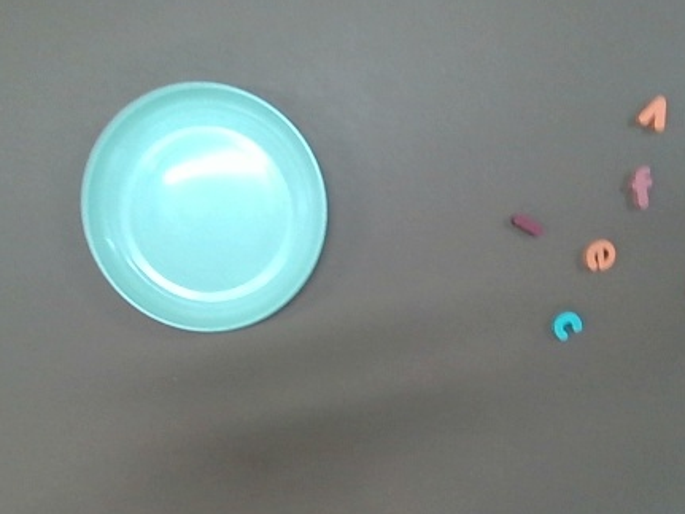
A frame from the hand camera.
Quick one: depth of the plate at column 205, row 202? A rough figure will do. Answer: roughly 52 cm
I'd like to know the width of the plate at column 205, row 202. A rough figure will do. Answer: roughly 20 cm
